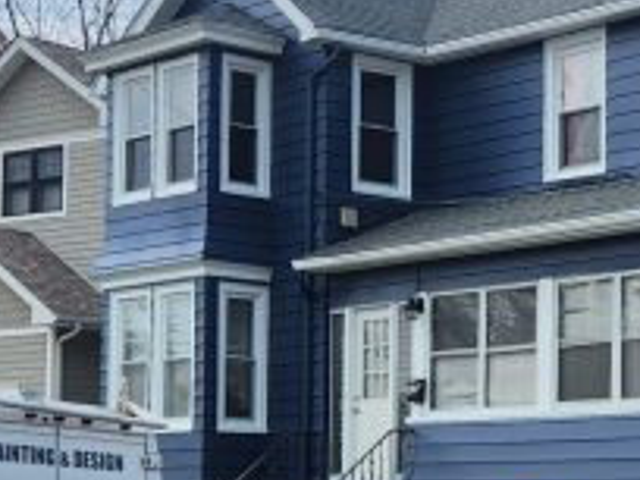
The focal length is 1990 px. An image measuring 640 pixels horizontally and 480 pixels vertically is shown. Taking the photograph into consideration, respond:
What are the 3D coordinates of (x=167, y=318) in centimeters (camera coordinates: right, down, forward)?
(-189, 98, 2513)

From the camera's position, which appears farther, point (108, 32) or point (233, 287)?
point (108, 32)

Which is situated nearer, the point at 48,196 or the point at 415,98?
the point at 415,98

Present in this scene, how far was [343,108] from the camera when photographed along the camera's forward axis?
2459 centimetres

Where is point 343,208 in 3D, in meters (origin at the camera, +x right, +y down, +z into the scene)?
(0.29, -0.38, 24.38)

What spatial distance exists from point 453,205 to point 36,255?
27.3ft

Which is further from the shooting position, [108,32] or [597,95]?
[108,32]

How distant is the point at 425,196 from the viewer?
25.1 metres

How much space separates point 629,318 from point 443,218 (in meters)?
3.81

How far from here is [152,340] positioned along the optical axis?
25241 mm

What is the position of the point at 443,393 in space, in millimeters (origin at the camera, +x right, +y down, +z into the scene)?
(1393, 1735, 22418)

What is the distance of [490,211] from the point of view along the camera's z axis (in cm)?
2291

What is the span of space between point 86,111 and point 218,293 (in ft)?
23.8

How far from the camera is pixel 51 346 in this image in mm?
28680

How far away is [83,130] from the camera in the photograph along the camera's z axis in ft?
101

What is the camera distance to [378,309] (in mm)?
23483

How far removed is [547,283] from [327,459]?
166 inches

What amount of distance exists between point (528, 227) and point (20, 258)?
11095 mm

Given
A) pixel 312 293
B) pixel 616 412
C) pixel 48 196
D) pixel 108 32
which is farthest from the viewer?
pixel 108 32

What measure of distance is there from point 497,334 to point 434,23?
5285mm

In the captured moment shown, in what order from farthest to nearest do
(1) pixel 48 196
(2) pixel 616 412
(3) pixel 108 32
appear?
(3) pixel 108 32
(1) pixel 48 196
(2) pixel 616 412

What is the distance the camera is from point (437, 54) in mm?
24619

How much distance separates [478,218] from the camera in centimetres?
2269
